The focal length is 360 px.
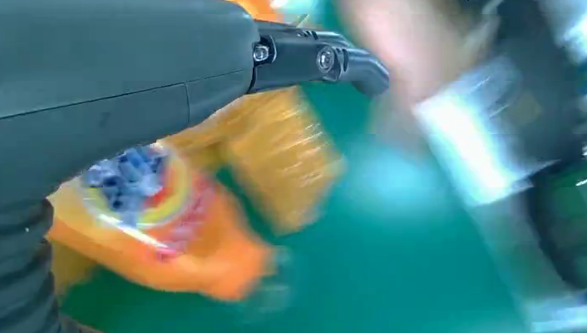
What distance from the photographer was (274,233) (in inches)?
12.66

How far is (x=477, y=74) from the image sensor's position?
2.582 ft

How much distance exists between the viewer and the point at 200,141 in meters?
0.299

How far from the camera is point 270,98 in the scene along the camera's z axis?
0.360m

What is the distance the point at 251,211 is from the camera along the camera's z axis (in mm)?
316

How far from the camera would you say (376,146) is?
46.1 cm
